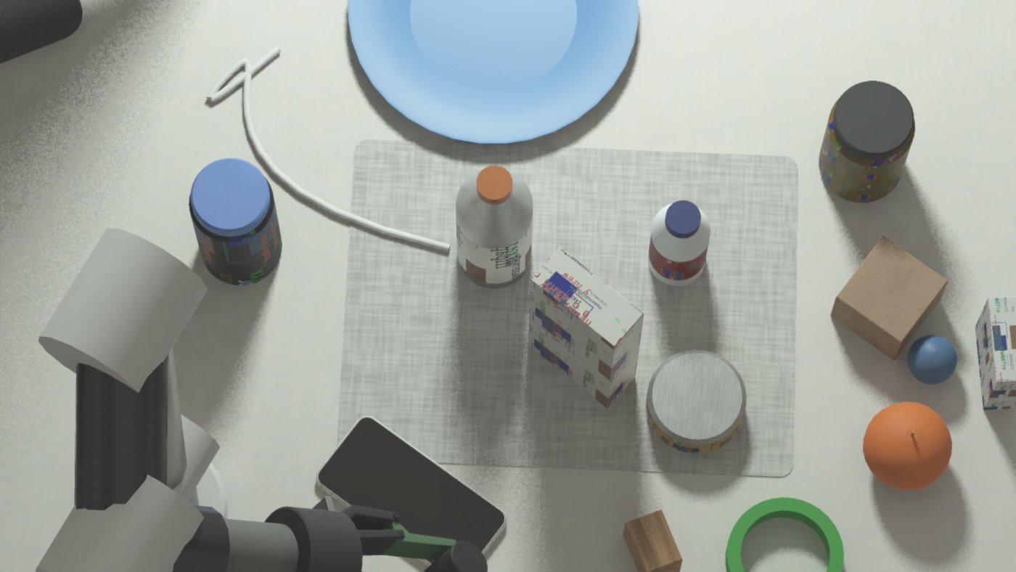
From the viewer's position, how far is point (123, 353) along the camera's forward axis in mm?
2278

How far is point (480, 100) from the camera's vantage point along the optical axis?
3.011 metres

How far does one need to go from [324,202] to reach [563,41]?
0.260 m

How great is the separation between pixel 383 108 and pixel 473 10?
122mm

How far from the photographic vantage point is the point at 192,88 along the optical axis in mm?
3023

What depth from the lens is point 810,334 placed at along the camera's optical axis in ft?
9.691

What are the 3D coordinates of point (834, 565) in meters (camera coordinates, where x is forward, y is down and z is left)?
(2.865, 0.236, -0.276)

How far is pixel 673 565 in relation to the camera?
2.852 metres

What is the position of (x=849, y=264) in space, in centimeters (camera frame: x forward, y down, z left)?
(297.4, -1.9, -29.9)

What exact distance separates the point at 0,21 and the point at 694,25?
0.620 meters

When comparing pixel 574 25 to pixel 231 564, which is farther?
pixel 574 25

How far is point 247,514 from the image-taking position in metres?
2.902

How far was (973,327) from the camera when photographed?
2956 mm

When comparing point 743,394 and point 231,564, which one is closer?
point 231,564

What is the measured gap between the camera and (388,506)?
2.895 m

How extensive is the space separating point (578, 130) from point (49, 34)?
480mm

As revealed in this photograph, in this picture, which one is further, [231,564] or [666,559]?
[666,559]
